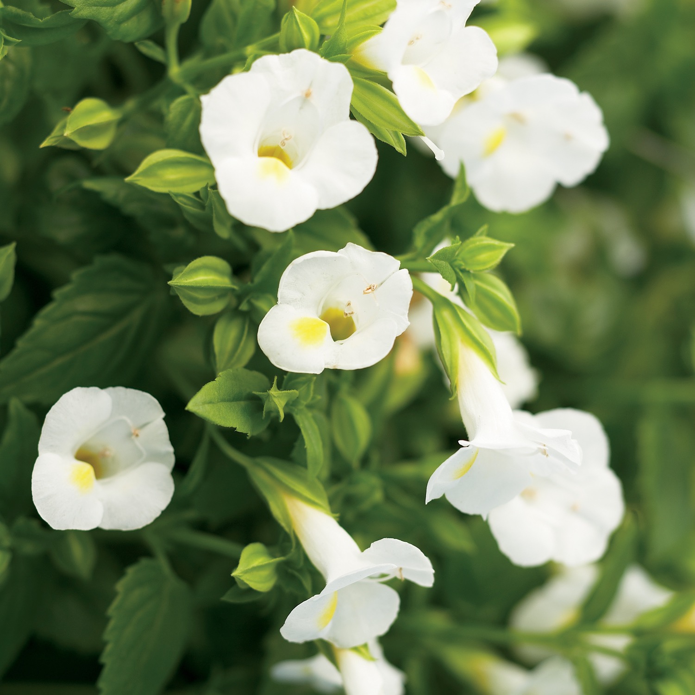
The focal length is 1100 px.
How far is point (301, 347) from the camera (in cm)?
16.3
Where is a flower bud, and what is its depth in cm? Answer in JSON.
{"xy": [298, 32], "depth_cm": 16.6}
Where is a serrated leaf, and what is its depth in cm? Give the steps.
Location: (233, 401)
Edges: (188, 402), (259, 400)
Apparent size = sqrt((259 - 188)^2 + (402 - 400)^2) = 71 px
True size ≈ 1.1 cm
Depth = focal length * true size / apparent size = 1100 * 1.1 / 71 = 17.0 cm
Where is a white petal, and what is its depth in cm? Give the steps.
Location: (309, 81)
Edges: (258, 59), (349, 100)
Apparent size = sqrt((349 - 258)^2 + (100 - 59)^2) = 100 px
True size ≈ 1.5 cm
Depth = focal length * true size / apparent size = 1100 * 1.5 / 100 = 16.5 cm
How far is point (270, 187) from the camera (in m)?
0.157
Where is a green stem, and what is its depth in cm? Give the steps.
Location: (206, 542)
Edges: (167, 532), (241, 551)
Apparent size = sqrt((241 - 167)^2 + (551 - 532)^2) = 76 px
True size ≈ 1.4 cm
Depth = focal length * true size / apparent size = 1100 * 1.4 / 76 = 20.3 cm
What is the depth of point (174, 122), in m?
0.176
